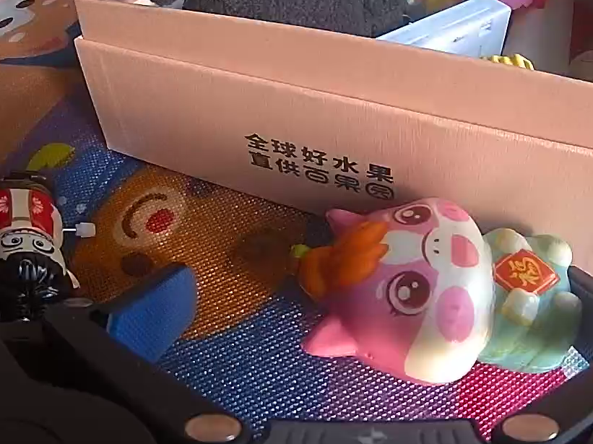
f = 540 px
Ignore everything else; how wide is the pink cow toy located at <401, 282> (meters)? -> around 0.040 m
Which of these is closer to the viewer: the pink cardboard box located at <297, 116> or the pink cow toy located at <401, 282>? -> the pink cow toy
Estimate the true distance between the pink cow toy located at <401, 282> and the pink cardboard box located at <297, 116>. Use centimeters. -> around 6.1 cm
